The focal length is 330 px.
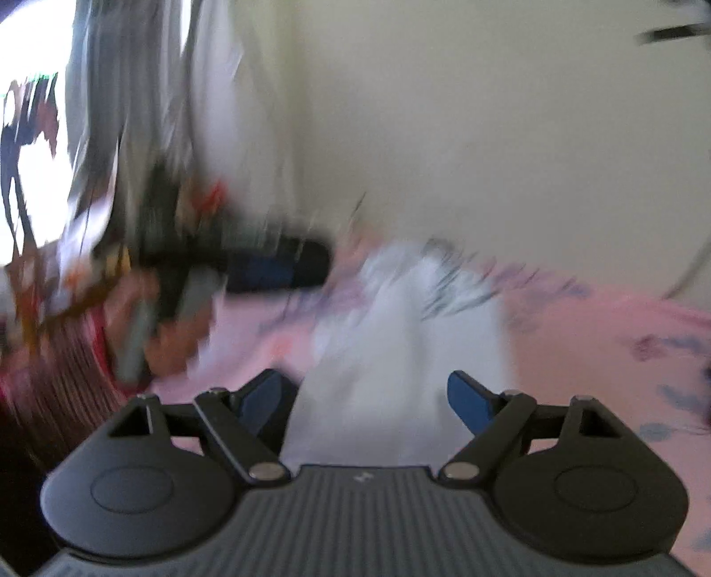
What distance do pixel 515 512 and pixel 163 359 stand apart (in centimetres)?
27.2

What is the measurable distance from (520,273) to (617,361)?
10.59 inches

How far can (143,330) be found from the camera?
0.729ft

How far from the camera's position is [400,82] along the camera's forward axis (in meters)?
0.550

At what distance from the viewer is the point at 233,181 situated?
897 millimetres

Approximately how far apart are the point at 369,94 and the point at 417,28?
18.8cm

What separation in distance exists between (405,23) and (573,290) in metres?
0.577

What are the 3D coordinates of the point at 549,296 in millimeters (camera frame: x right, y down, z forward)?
(271, 0, 441)

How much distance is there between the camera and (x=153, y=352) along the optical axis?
0.227 m

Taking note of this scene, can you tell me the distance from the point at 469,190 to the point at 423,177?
0.336 feet

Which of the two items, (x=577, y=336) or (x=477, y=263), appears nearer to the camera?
(x=577, y=336)

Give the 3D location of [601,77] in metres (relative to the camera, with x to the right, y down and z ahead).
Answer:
(0.328, -0.307, 0.296)

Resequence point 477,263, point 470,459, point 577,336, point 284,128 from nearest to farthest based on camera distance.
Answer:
point 470,459 → point 577,336 → point 477,263 → point 284,128

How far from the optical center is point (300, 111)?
78.8 cm

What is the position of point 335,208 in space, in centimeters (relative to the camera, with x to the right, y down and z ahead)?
(-8.2, -22.8, 83.3)

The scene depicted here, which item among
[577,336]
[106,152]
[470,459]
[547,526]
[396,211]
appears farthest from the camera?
[106,152]

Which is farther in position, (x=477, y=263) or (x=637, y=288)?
(x=477, y=263)

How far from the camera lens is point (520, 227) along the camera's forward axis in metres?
0.504

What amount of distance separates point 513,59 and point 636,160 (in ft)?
0.791

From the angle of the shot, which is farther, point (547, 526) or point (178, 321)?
point (178, 321)

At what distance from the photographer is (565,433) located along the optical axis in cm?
6.5

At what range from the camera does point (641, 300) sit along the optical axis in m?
0.366

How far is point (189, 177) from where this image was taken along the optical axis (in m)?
1.044
